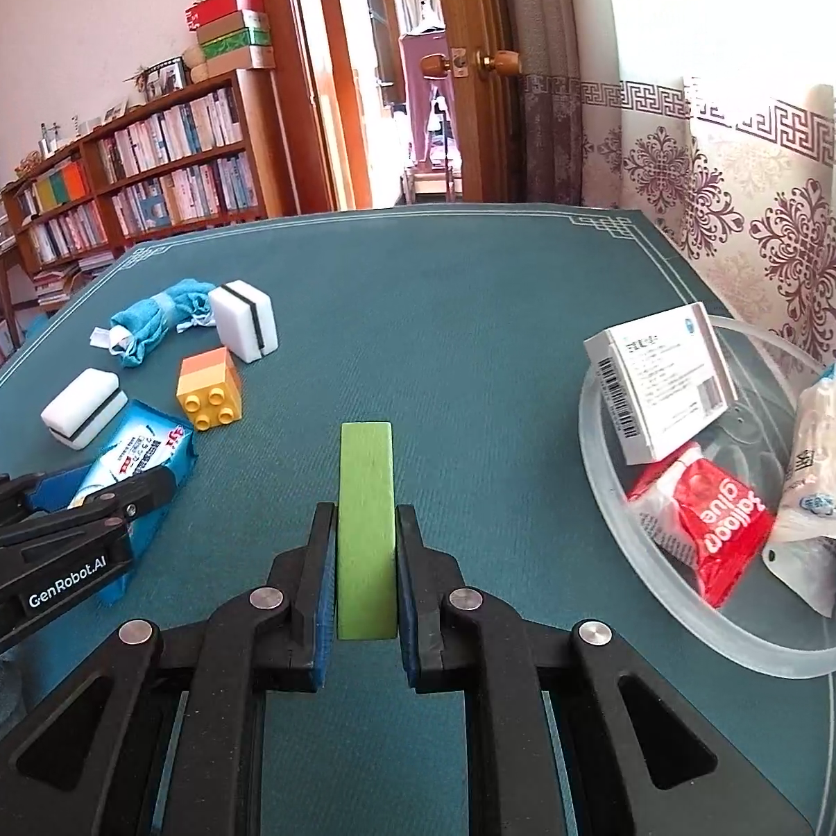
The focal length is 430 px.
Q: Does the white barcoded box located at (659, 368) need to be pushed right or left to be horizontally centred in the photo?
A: left
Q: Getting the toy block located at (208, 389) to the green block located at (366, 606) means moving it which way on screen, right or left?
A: right
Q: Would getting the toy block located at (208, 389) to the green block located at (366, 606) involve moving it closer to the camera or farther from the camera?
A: closer
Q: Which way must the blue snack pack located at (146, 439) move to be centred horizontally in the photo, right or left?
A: right
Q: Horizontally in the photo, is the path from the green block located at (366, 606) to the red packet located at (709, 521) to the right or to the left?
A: right
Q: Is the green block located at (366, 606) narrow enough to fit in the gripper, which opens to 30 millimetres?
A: yes
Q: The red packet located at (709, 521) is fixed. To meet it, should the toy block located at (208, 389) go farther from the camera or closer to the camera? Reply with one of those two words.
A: closer
